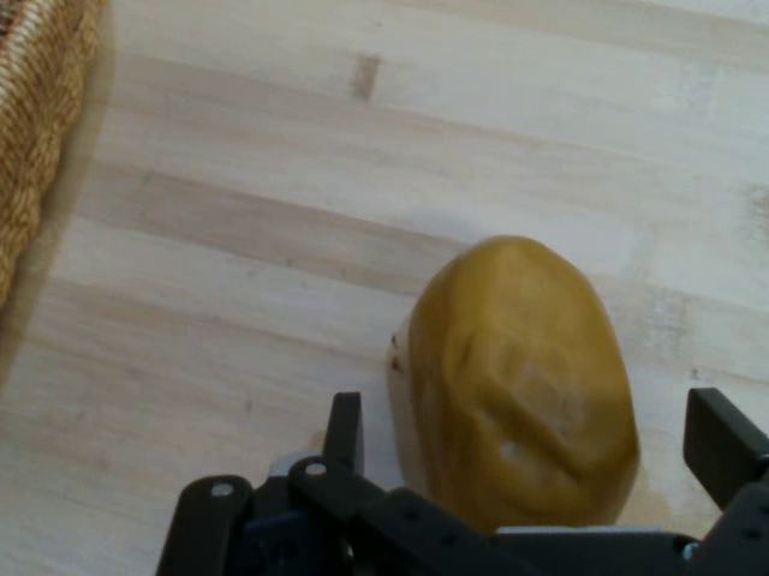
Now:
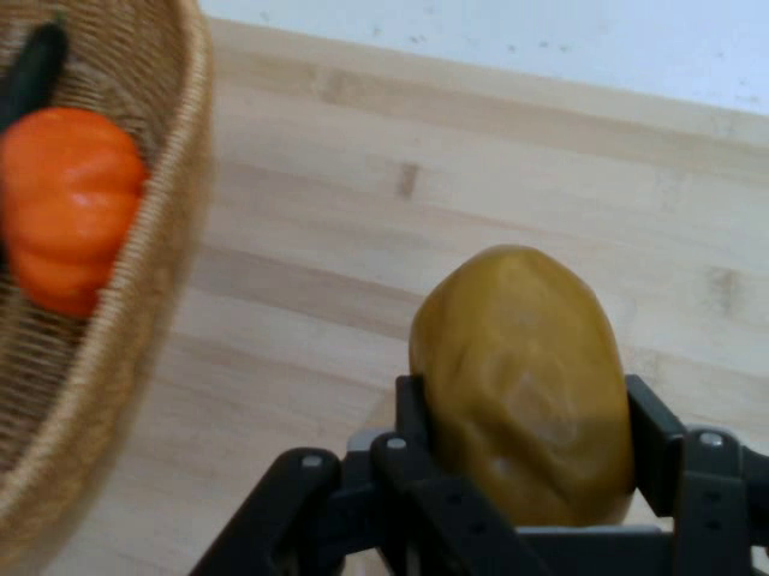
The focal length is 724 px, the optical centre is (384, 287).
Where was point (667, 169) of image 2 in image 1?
[695, 62]
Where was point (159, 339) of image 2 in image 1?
[33, 285]
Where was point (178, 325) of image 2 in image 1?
[59, 267]
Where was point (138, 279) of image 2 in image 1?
out of view
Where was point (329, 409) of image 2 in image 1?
[262, 376]
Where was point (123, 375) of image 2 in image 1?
out of view
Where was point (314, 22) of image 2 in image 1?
out of view
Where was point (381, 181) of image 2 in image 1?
[329, 78]
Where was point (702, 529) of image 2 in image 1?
on the gripper
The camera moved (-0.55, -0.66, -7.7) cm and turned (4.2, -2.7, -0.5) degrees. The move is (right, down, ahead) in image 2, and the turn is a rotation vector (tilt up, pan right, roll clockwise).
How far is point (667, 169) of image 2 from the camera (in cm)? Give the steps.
Match in image 1: (695, 62)
Lens distortion: small
With the camera's turn undone = (695, 62) rotated by (-4.2, 2.7, 0.5) degrees = (731, 118)
Parallax in x = 731 - 667 = 64 px
Pixels from centre = 731 - 384 = 347 px
Depth = (focal length · move right - pixels from centre · move ahead) / parallax = (724 · (-0.55) - 347 · (-7.7)) / 64 = (-398.2 - (-2671.9)) / 64 = 2273.7 / 64 = 35.5 cm
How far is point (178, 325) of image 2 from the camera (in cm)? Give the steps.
Match in image 1: (59, 267)
Lens distortion: small
With the camera's turn undone = (59, 267) rotated by (-4.2, 2.7, 0.5) degrees = (99, 317)
Parallax in x = 99 - 178 = -79 px
Pixels from centre = 99 - 384 = -285 px
Depth = (focal length · move right - pixels from centre · move ahead) / parallax = (724 · (-0.55) - (-285) · (-7.7)) / (-79) = (-398.2 - 2194.5) / (-79) = -2592.7 / (-79) = 32.8 cm
